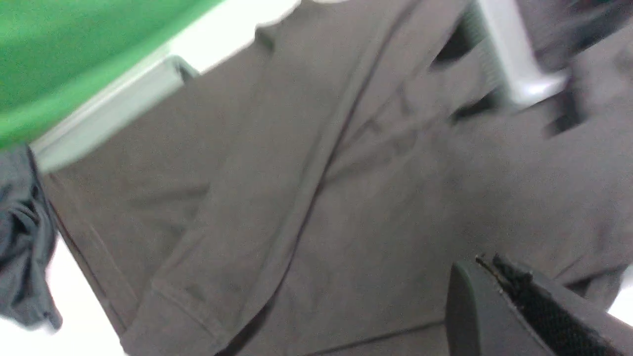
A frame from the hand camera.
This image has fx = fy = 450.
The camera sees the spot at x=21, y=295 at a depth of 419 millimeters.
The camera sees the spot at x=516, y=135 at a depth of 477 millimeters.
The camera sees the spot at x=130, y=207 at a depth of 469 millimeters.
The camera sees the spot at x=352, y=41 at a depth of 553 millimeters.
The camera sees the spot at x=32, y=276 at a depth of 421 millimeters.
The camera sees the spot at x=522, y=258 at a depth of 414 millimeters.
